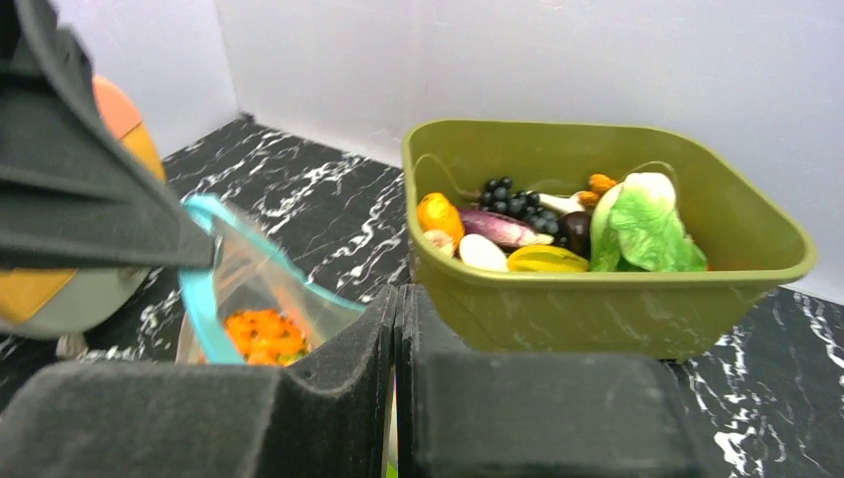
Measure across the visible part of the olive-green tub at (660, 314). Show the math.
Physical size ≈ 36.0 cm
Opposite edges: (409, 230), (815, 251)
Size in pixels = √((815 - 409)² + (251 - 230)²) = 407 px
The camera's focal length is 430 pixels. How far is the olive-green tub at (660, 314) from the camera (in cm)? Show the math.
Depth = focal length × physical size / size in pixels = 430 × 36.0 / 407 = 38.0 cm
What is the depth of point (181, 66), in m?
0.731
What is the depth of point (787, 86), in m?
0.487
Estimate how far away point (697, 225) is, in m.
0.534
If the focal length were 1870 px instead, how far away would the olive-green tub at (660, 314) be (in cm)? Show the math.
Depth = focal length × physical size / size in pixels = 1870 × 36.0 / 407 = 165.4 cm
